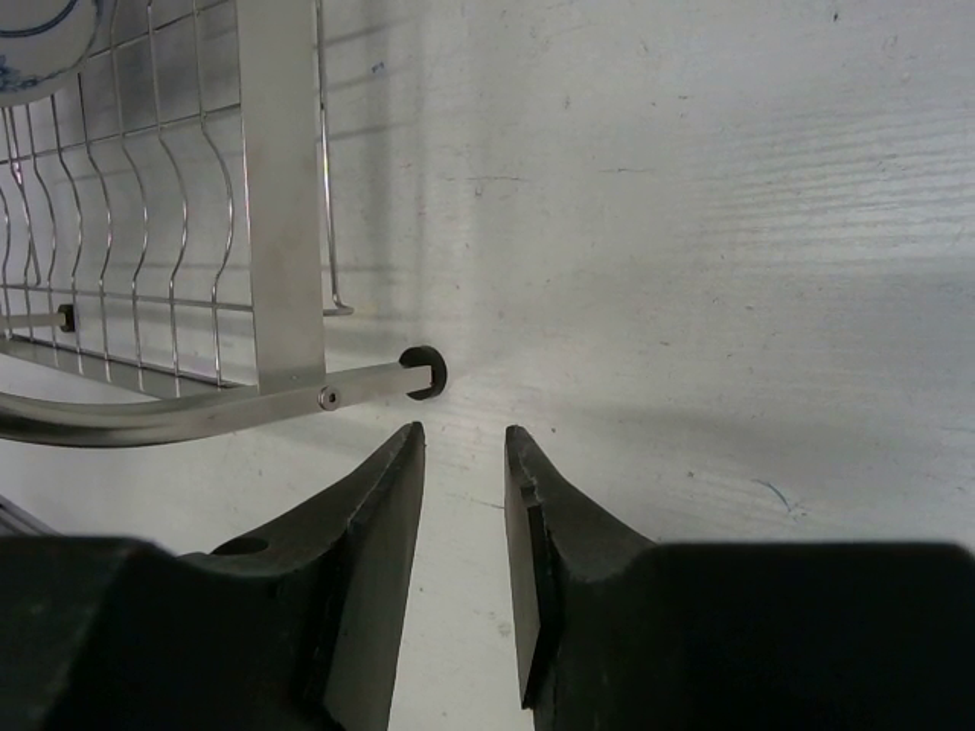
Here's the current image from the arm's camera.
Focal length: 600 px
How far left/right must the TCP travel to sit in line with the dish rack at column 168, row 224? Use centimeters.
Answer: left by 19.8 centimeters
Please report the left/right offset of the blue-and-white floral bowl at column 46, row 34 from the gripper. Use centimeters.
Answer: left by 17.6 centimeters
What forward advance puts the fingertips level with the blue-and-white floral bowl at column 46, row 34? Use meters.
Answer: 0.178 meters
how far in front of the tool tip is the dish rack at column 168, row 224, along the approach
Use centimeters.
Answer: 22.7 centimeters
